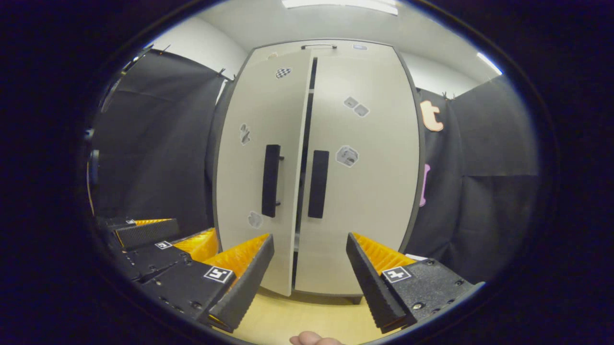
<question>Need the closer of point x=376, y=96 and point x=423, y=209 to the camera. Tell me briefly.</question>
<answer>It looks like point x=376, y=96 is nearer.</answer>
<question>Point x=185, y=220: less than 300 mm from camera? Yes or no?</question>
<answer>No.</answer>
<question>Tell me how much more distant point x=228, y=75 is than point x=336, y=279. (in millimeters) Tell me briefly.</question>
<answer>Point x=228, y=75 is 493 mm farther back.</answer>
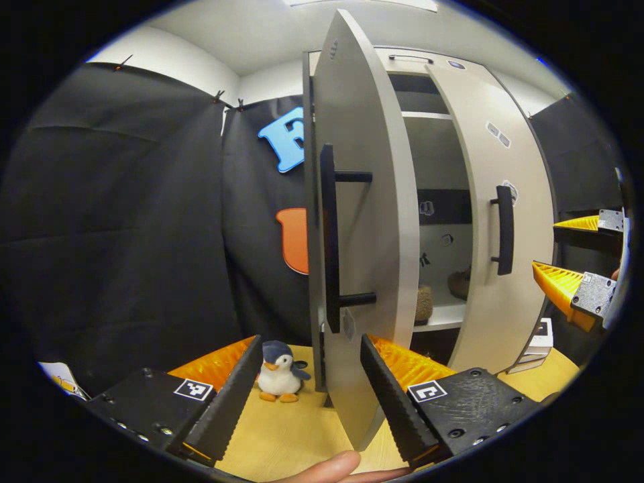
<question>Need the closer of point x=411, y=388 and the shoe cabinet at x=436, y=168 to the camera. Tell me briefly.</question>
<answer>It looks like point x=411, y=388 is nearer.</answer>
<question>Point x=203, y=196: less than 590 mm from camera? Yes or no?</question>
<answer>No.</answer>
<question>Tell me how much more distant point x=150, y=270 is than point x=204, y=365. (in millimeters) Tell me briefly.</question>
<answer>Point x=150, y=270 is 486 mm farther back.</answer>
